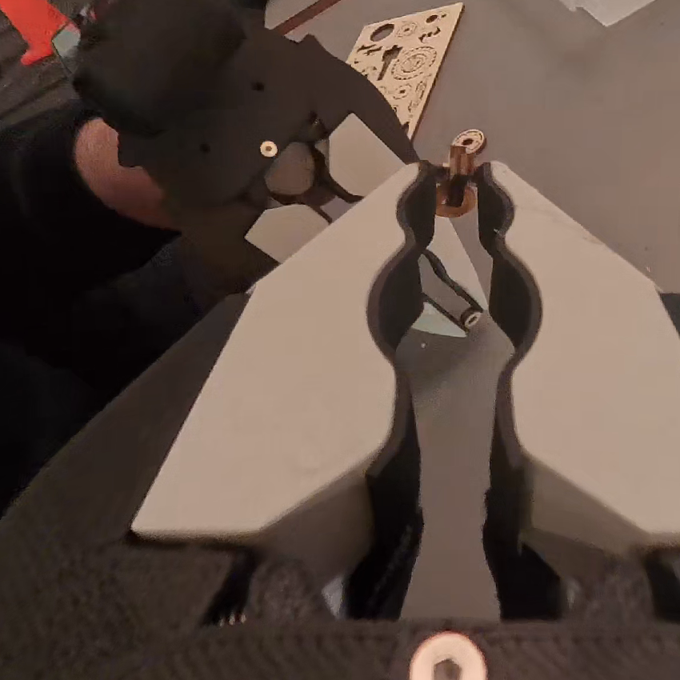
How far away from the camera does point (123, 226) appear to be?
339mm

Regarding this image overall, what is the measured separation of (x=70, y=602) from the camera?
2.67 inches

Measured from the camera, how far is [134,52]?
0.155m

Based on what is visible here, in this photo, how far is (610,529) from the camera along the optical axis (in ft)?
0.213

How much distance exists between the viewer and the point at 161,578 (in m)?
0.068

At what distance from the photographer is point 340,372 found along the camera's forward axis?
84mm
